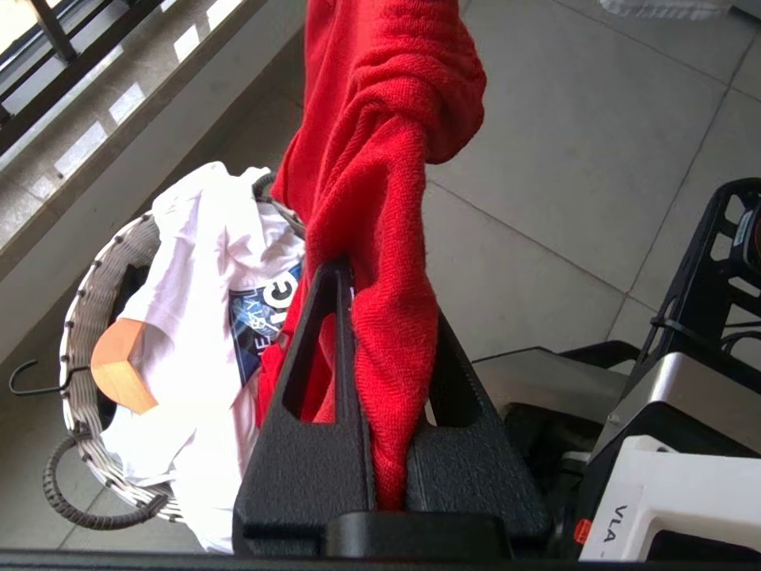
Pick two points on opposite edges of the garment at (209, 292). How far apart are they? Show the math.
Actual span ≈ 36.6 cm
Opposite edges: (162, 482), (239, 176)
Span in the image = √((239 - 162)² + (482 - 176)²) = 316 px
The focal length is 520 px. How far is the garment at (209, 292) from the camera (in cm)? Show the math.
Depth = focal length × actual span / span in the image = 520 × 36.6 / 316 = 60.2 cm
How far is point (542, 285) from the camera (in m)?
0.975
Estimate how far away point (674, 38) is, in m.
1.182
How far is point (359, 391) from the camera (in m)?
0.095
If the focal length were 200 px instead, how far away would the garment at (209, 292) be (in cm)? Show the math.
Depth = focal length × actual span / span in the image = 200 × 36.6 / 316 = 23.2 cm
